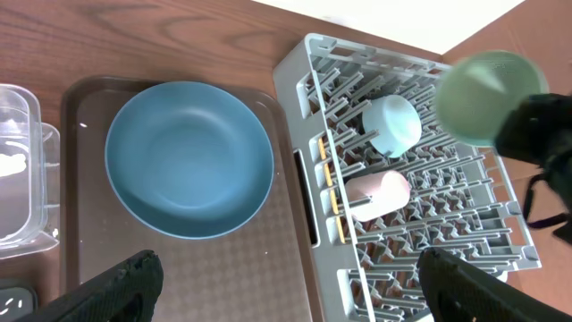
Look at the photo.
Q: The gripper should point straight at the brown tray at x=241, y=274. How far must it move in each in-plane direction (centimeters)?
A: Left 6.2 cm, then down 23.4 cm
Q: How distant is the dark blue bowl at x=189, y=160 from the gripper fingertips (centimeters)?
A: Approx. 33.0 cm
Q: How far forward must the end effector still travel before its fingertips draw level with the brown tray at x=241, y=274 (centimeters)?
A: Approx. 21.1 cm
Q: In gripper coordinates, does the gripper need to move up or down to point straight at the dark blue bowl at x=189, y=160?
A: Down
